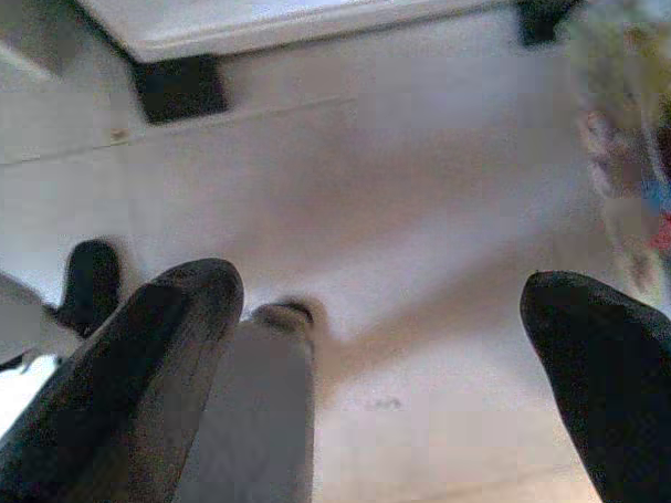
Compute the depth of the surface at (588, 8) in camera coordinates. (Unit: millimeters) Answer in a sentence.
That's 564 millimetres.

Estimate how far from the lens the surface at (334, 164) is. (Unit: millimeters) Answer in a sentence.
It's about 623 millimetres away.

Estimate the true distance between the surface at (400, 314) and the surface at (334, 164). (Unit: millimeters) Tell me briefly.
About 229 millimetres, straight-line.

